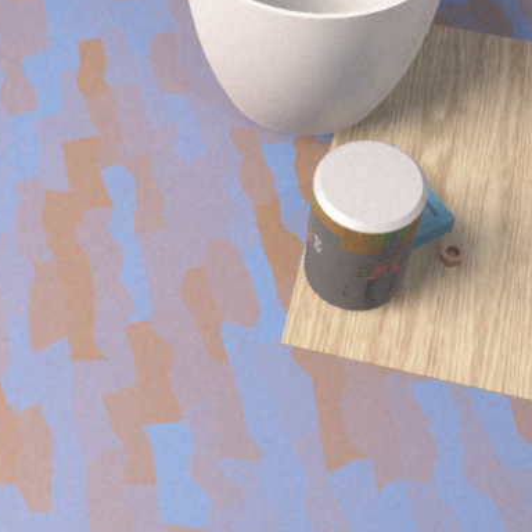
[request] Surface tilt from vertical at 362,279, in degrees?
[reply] 0
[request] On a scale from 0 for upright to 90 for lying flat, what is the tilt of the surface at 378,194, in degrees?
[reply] 90
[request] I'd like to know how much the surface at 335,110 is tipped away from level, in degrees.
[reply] 75
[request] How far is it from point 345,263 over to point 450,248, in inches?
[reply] 4.6
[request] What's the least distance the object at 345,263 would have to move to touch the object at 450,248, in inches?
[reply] 1.1
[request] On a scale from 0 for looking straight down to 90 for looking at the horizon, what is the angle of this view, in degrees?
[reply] 32
